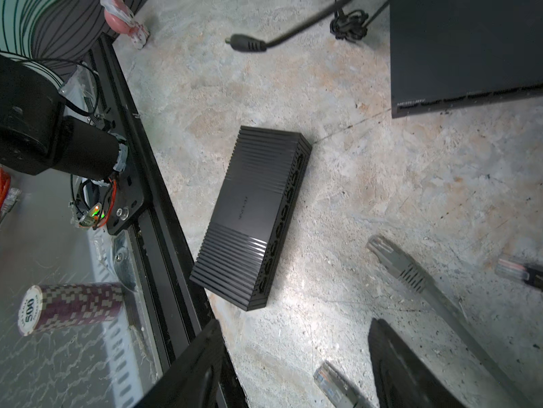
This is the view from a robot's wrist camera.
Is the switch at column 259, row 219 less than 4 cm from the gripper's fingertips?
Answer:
No.
